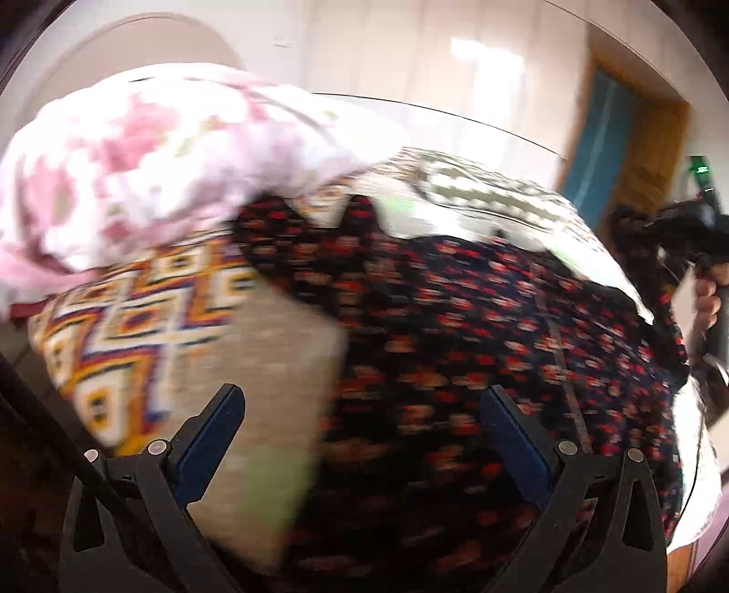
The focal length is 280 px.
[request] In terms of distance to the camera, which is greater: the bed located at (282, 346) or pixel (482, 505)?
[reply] bed located at (282, 346)
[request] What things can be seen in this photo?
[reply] A bed, a dark floral garment, a pink and white floral blanket, a zigzag and diamond-patterned cover, a green and white patterned item, a doorway, and a hand holding a black device.
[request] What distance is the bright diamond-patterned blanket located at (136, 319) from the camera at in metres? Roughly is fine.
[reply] 0.26
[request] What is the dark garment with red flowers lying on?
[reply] It is spread out on the bed, on top of the bedding.
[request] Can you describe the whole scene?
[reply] A bed in a pale-walled room is covered with several patterned fabrics, including a dark garment with red flowers spread across it. A fluffy pink and white floral blanket is heaped on the left, and a doorway stands open at the back right. Someone's hand holds a black device at the right edge, and gripper fingers show at the bottom.
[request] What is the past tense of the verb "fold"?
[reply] Folded
